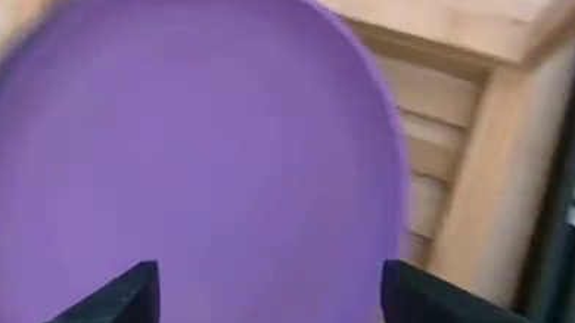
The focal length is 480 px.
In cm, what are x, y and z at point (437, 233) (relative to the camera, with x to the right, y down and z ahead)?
(6.5, 3.2, 21.7)

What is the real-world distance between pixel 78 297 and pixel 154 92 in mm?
100

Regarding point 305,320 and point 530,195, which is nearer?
point 305,320

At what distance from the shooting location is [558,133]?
23.5cm

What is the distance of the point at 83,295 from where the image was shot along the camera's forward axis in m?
0.203

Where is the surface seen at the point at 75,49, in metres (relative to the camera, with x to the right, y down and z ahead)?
(-0.097, -0.051, 0.213)

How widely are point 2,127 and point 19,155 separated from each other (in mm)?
15

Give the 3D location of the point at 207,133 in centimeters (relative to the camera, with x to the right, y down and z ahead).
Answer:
(-3.7, -1.3, 21.9)

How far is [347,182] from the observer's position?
0.667ft

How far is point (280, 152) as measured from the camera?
21.4cm

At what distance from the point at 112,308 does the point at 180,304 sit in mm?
134

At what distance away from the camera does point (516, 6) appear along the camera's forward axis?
239mm

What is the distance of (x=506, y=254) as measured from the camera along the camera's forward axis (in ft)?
0.736

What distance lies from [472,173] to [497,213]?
0.085ft

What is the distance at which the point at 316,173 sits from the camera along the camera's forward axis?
0.684 feet

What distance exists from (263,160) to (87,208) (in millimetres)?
86

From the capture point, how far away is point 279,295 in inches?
7.77

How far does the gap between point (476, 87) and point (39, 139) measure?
209 mm

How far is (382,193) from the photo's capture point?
197mm
